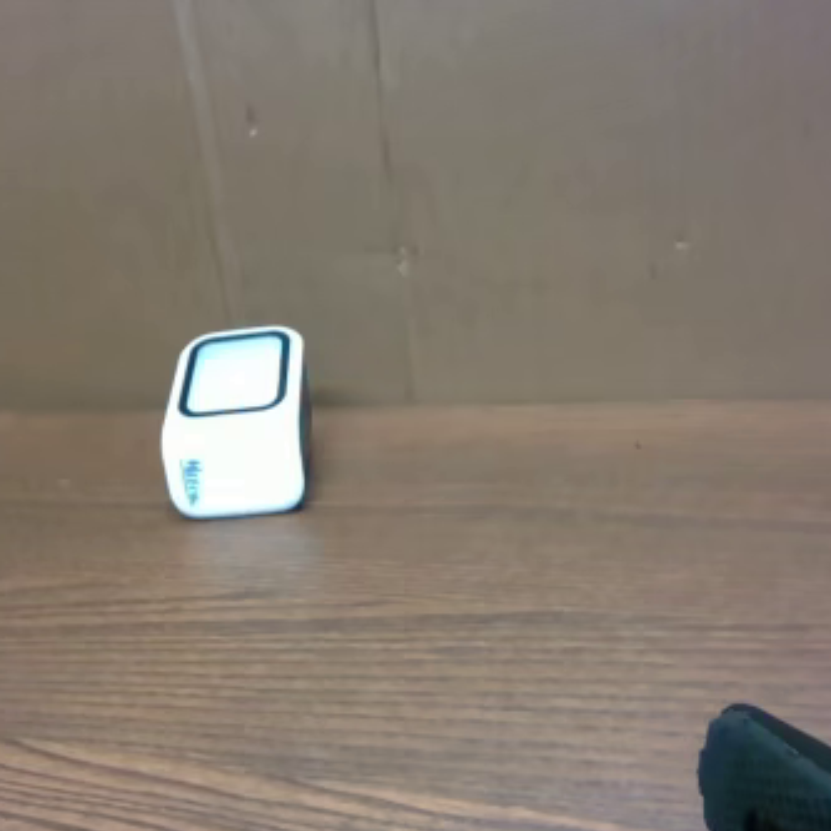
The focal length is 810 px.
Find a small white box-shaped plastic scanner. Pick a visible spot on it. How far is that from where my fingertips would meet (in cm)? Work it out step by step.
Where the fingertips would meet: pixel (315, 742), depth: about 9.5 cm
Small white box-shaped plastic scanner: pixel (238, 398), depth: about 52.8 cm
Ahead = object depth - fingertip depth = 52.8 - 9.5 = 43.3 cm
Right of the fingertips: about -5.1 cm
Down from the fingertips: about -6.6 cm
Total distance = sqrt(ahead^2 + right^2 + down^2) = sqrt(43.3^2 + (-5.1)^2 + (-6.6)^2) = 44.1 cm
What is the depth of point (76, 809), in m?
0.328
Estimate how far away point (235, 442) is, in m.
0.505
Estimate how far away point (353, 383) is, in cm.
66.6
